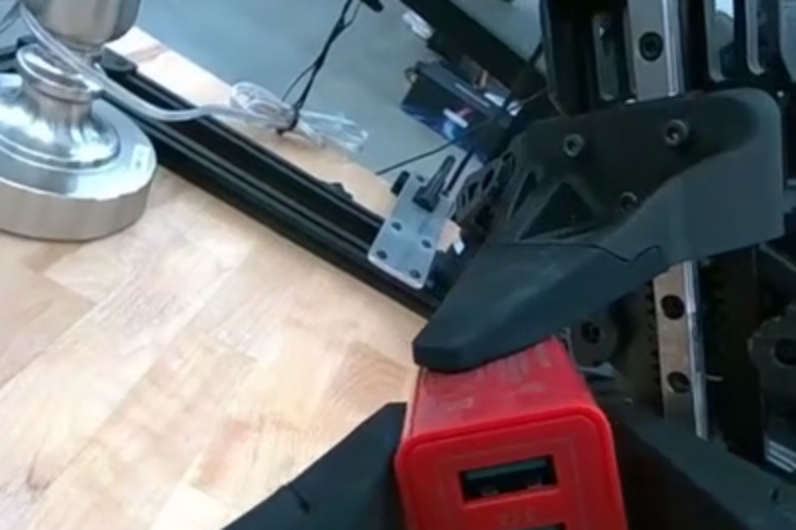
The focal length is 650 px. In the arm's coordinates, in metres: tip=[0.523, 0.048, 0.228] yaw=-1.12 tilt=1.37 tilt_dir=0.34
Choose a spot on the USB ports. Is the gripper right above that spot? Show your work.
USB ports: pixel (505, 481)
Where the gripper would land: (505, 424)
Error right in the image ≈ -0.008 m
Error up in the image ≈ -0.024 m
Image right, in the arm's axes = (cos(yaw), sin(yaw)) = (cos(-1.12), sin(-1.12)) = (0.436, -0.900)
Image up, in the arm's axes = (-sin(yaw), cos(yaw)) = (0.900, 0.436)
Move = error right * image right + error up * image up = -0.008 * (0.436, -0.900) + (-0.024) * (0.900, 0.436) = (-0.025, -0.003) m
Goal = tip + move = (0.523, 0.048) + (-0.025, -0.003) = (0.498, 0.045) m
Length of the move = sqrt((-0.025)^2 + (-0.003)^2) = 0.025 m
Lined up (within 0.02 m)? 0.025 >= 0.02, so no
